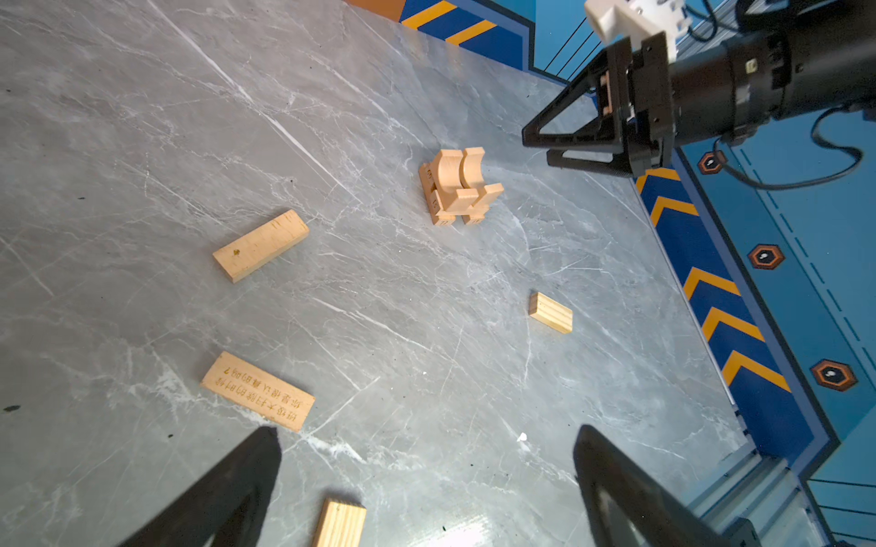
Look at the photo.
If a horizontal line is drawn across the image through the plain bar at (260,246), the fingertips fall below it.
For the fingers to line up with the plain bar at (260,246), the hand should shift 139 mm to the left.
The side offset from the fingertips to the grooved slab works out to 61 mm to the left.
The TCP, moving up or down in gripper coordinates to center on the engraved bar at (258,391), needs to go 89 mm down.
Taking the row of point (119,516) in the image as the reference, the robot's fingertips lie above it.
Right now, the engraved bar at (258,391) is 183 mm from the gripper tips.
